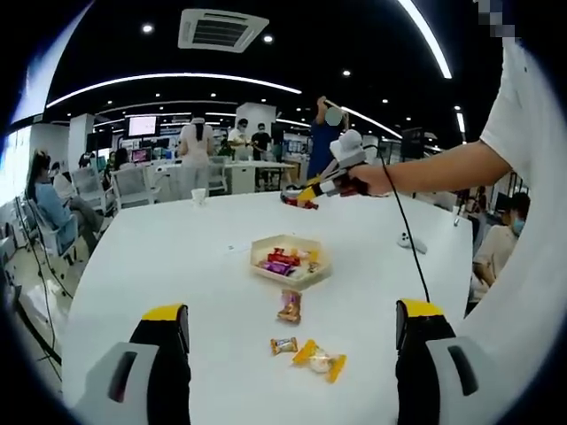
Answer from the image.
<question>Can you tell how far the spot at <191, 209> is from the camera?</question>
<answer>2.6 feet</answer>
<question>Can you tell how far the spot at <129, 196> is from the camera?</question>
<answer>4.9 feet</answer>
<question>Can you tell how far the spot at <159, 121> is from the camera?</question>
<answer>6.5 feet</answer>
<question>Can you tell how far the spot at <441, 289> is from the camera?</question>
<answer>1.2 feet</answer>
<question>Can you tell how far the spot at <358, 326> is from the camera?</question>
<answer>1.0 feet</answer>
